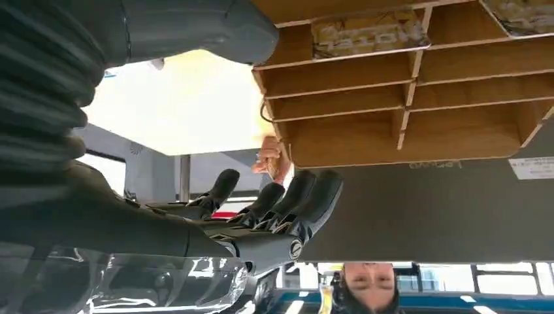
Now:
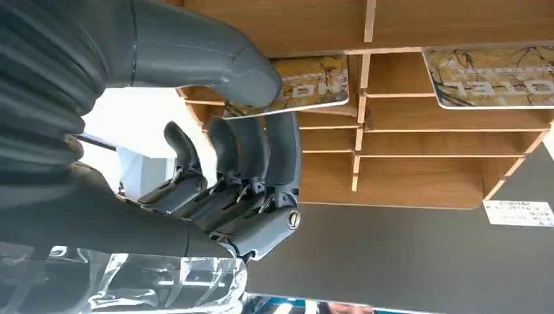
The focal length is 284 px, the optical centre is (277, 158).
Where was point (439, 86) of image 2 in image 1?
[505, 23]
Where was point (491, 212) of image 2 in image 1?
[518, 169]
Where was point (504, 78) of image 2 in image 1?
out of view
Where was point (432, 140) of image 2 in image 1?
[475, 90]
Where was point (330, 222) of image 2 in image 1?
[366, 190]
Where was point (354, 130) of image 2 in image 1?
[405, 86]
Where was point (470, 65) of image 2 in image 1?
[528, 5]
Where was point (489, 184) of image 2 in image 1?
[525, 132]
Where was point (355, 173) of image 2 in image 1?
[401, 130]
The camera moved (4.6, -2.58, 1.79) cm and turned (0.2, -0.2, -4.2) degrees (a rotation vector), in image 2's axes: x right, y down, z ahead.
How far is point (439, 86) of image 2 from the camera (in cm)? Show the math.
In image 1: (505, 23)
Lens distortion: small
Corrected for the turn = (505, 23) rotated by (-0.2, 0.2, 4.2) degrees = (516, 41)
Disparity in x = 516 - 439 = 77 px
Pixels from centre = 516 - 277 = 239 px
Depth = (focal length · move right - pixels from centre · move ahead) / disparity = (284 · 4.6 - 239 · 1.79) / 77 = (1306.4 - 427.81) / 77 = 878.59 / 77 = 11.4 cm
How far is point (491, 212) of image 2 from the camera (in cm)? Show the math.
In image 1: (518, 169)
Lens distortion: small
Corrected for the turn = (518, 169) rotated by (-0.2, 0.2, 4.2) degrees = (518, 188)
Disparity in x = 518 - 491 = 27 px
Pixels from centre = 518 - 277 = 241 px
Depth = (focal length · move right - pixels from centre · move ahead) / disparity = (284 · 4.6 - 241 · 1.79) / 27 = (1306.4 - 431.39) / 27 = 875.01 / 27 = 32.4 cm
